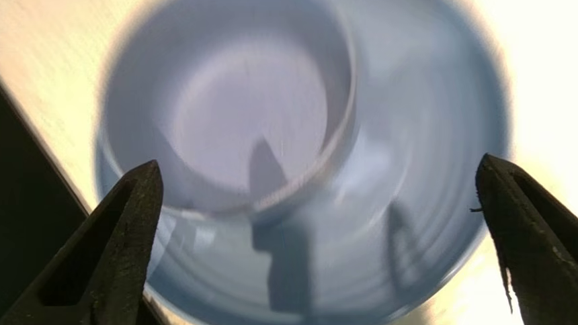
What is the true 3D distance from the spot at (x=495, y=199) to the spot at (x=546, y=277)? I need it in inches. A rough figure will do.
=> That's roughly 1 inch.
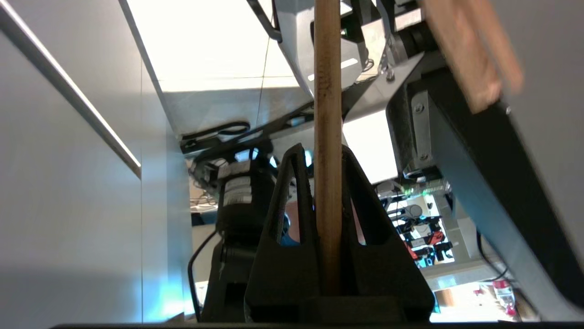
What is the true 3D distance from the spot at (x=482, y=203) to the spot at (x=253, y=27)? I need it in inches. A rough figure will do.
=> That's roughly 34 inches.
